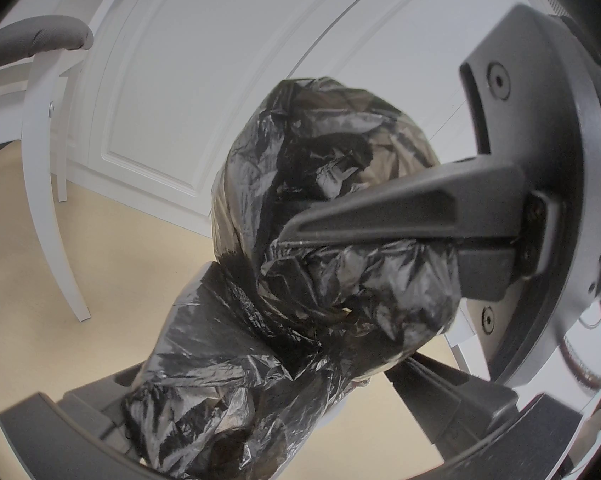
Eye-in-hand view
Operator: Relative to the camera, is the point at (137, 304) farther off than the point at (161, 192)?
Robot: no
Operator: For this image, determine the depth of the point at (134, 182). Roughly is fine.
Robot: around 38 cm
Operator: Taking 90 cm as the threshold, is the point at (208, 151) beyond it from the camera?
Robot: no
